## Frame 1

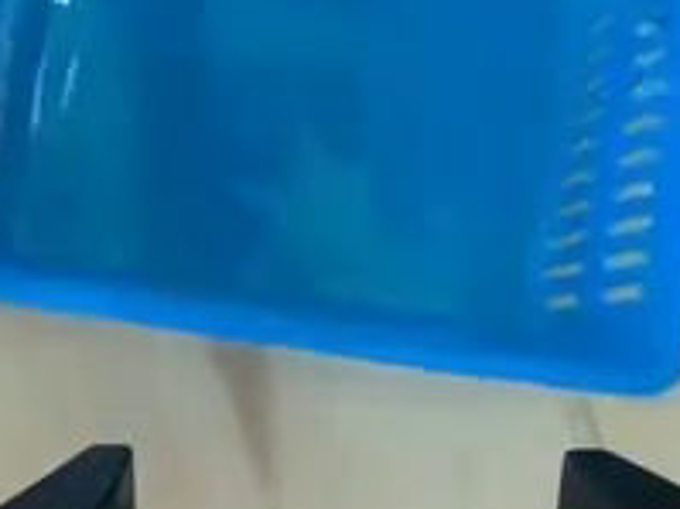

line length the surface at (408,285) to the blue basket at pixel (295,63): 6.1 centimeters
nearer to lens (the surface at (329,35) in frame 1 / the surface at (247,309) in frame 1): the surface at (247,309) in frame 1
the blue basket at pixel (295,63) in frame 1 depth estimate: 27.4 centimeters
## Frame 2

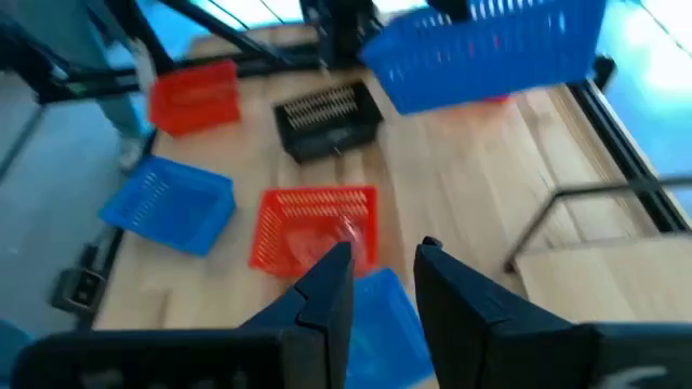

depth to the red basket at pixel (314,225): 49.3 centimeters
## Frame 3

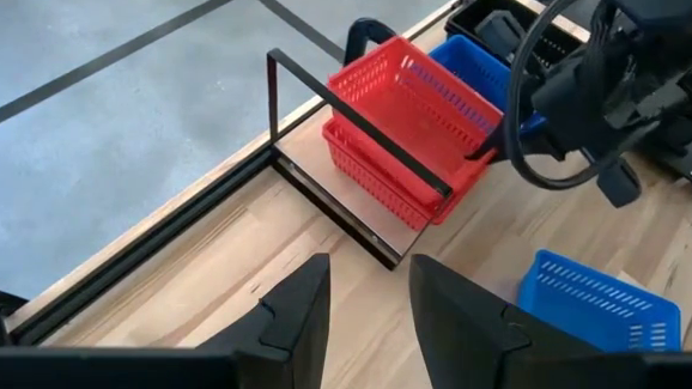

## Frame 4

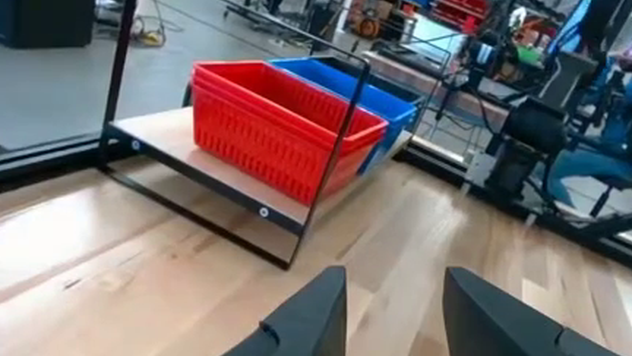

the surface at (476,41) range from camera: 159.1 centimeters
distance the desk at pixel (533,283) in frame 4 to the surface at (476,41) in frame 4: 126.4 centimeters
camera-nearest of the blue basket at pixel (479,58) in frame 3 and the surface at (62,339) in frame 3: the surface at (62,339) in frame 3
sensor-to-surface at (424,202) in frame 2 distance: 49.6 centimeters
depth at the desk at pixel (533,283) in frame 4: 50.9 centimeters
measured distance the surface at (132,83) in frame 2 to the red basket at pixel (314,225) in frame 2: 53.9 centimeters
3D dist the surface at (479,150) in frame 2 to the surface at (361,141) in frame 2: 18.1 centimeters
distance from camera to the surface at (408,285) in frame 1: 27.0 centimeters
